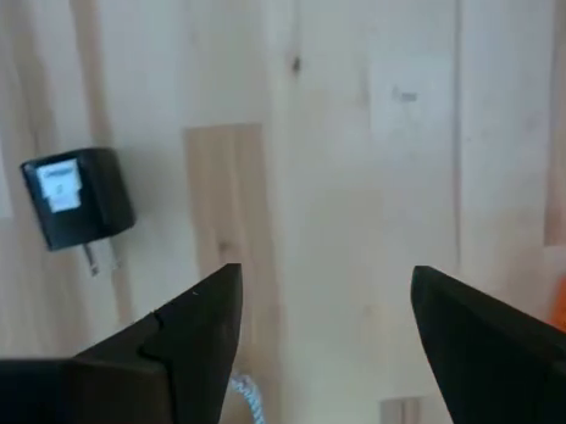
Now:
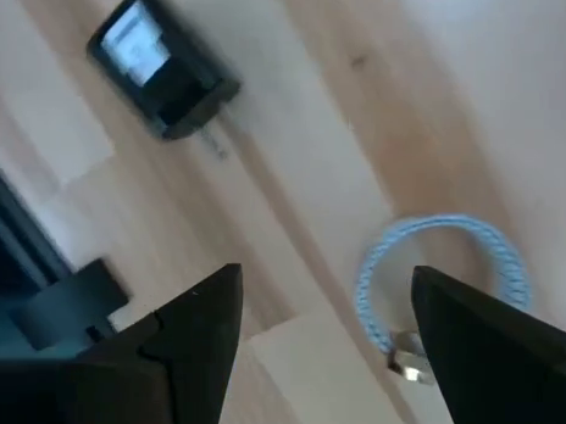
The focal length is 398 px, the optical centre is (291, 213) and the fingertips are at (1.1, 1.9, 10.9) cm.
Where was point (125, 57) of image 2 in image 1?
[47, 189]
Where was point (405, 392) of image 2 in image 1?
out of view
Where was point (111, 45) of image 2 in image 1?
[42, 176]
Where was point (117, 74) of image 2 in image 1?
[37, 195]
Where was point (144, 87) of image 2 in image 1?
[54, 214]
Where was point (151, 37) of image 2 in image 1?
[76, 185]
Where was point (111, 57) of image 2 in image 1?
[38, 183]
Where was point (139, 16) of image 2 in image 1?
[73, 168]
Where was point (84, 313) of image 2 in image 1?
out of view
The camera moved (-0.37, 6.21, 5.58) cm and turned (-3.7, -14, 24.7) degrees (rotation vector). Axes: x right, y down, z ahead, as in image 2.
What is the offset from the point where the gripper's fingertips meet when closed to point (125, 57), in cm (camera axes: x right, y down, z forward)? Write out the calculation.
Same point in image 1: (47, 189)
Lens distortion: small
Corrected for the turn = (47, 189) rotated by (3.7, 14, -24.7) degrees = (169, 242)
Parallax in y = 242 - 57 = 185 px
Pixels from centre = 242 - 213 = 29 px
Depth = (focal length * move down - pixels from centre * move ahead) / parallax = (398 * 6.21 - 29 * 5.58) / 185 = (2471.58 - 161.82) / 185 = 2309.76 / 185 = 12.5 cm
Right of the camera = (x - centre x) * depth / focal length = (125 - 291) * 12.5 / 398 = -5.2 cm
Down from the camera = (y - centre y) * depth / focal length = (57 - 213) * 12.5 / 398 = -4.9 cm
Offset = (right, down, depth) - fingertips = (-5.2, -4.9, 12.5) - (1.1, 1.9, 10.9) = (-6.3, -6.8, 1.6) cm
Between the fingers? no
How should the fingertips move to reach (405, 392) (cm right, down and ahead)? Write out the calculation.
Same point in image 1: out of view, so can't triangulate
Depth ≈ 18.0 cm
Right of the camera = (x - centre x) * depth / focal length = (405 - 291) * 18.0 / 398 = 5.2 cm
Down from the camera = (y - centre y) * depth / focal length = (392 - 213) * 18.0 / 398 = 8.1 cm
Offset = (right, down, depth) - fingertips = (5.2, 8.1, 18.0) - (1.1, 1.9, 10.9) = (4.1, 6.2, 7.1) cm
Between the fingers? no
